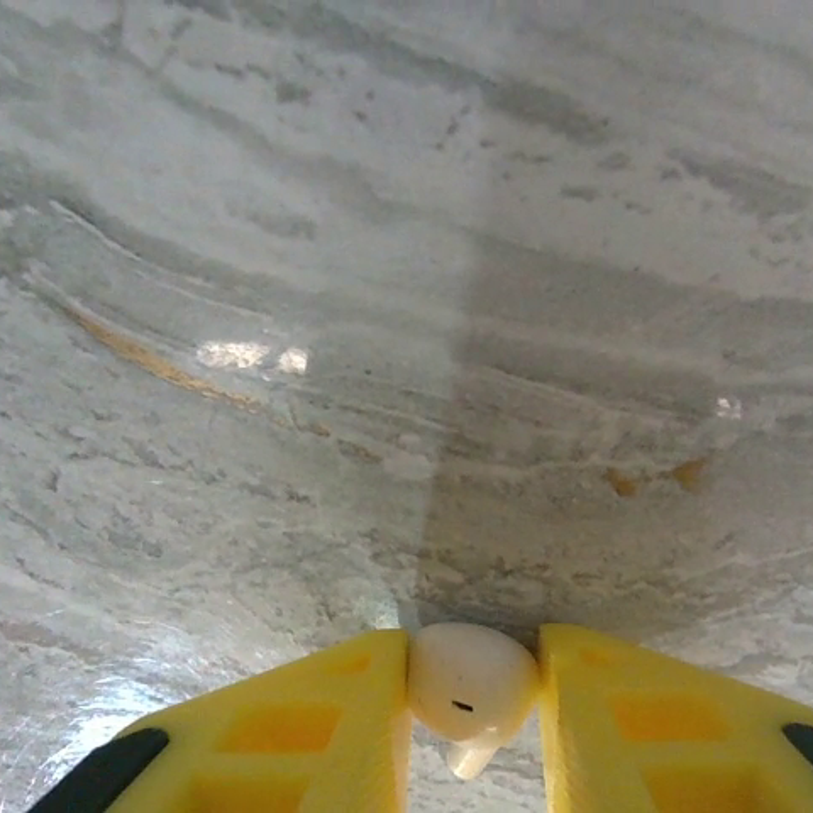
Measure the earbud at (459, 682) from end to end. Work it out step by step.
True span: about 1.8 cm
Edge pixels: (412, 639), (514, 733)
Span in pixels = sqrt((514 - 412)^2 + (733 - 639)^2) = 139 px
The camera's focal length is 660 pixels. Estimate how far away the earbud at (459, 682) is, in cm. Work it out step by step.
Depth = focal length * true span / span in pixels = 660 * 1.8 / 139 = 8.5 cm
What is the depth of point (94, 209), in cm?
6.7
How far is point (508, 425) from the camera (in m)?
0.076
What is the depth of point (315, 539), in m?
0.087
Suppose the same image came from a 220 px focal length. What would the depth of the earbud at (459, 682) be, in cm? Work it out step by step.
Depth = focal length * true span / span in pixels = 220 * 1.8 / 139 = 2.8 cm
